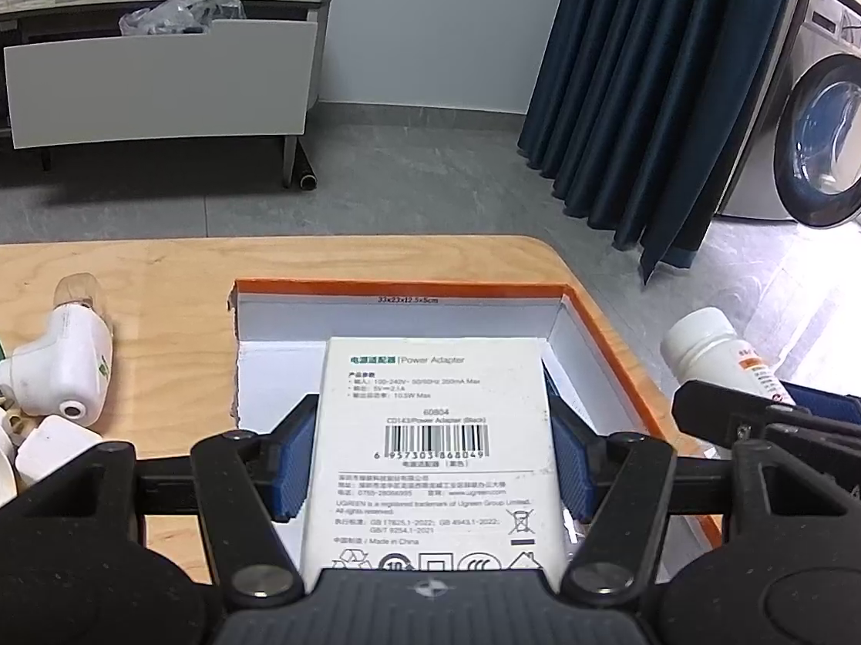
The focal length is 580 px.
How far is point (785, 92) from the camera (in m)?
1.437
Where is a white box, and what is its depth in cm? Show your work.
Location: (432, 445)
Endpoints: (312, 463), (555, 464)
Size in the image = sqrt((555 - 312)^2 + (464 - 463)^2) = 243 px
Real size ≈ 5.4 cm
Depth = focal length * real size / size in the image = 580 * 5.4 / 243 = 12.9 cm
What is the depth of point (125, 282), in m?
0.381
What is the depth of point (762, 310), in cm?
132.1
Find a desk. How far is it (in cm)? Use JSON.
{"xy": [167, 282], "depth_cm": 39.2}
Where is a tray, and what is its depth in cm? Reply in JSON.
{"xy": [586, 371], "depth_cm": 37.2}
